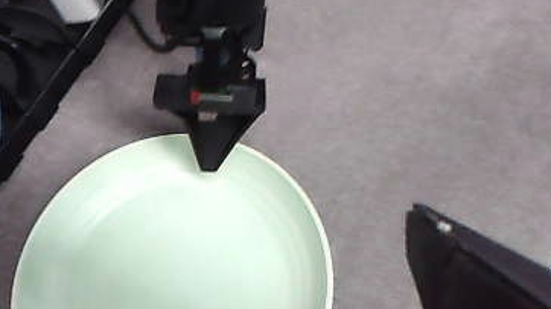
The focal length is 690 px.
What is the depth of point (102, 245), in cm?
47.2
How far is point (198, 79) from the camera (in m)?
0.42
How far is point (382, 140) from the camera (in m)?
0.47
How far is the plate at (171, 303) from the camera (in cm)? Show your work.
True size ≈ 20.1 cm
Edges: (12, 296), (331, 296)
Apparent size = 331 - 12 = 319 px
Distance = focal length × true size / apparent size = 690 × 20.1 / 319 = 43.5 cm
